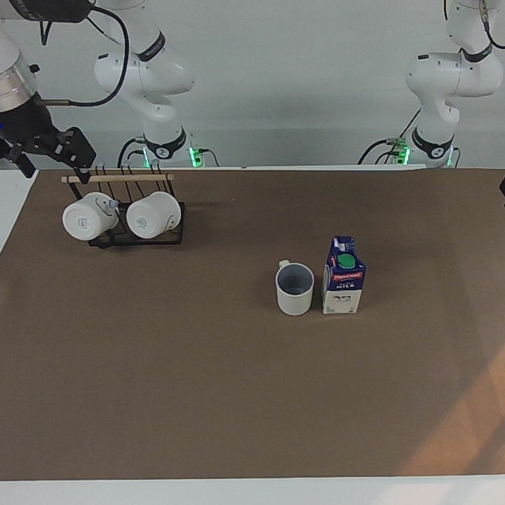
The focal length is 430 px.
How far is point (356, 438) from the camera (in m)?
0.82
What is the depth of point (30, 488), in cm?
76.5
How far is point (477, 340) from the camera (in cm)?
94.3
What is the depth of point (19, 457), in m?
0.79
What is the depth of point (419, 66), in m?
1.11
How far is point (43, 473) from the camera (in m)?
0.78
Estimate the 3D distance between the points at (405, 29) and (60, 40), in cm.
123.5
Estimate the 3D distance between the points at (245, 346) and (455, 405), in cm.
44.7
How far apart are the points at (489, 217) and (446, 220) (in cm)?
12.1
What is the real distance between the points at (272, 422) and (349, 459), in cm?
16.0
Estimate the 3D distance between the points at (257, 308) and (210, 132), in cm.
117.0
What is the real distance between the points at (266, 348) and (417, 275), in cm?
40.5
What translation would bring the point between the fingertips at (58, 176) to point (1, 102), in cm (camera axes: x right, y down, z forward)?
3.1, -5.8, -17.6
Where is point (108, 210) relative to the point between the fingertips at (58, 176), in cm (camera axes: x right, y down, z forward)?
-4.2, 2.9, 27.3
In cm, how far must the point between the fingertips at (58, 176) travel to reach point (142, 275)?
37.5
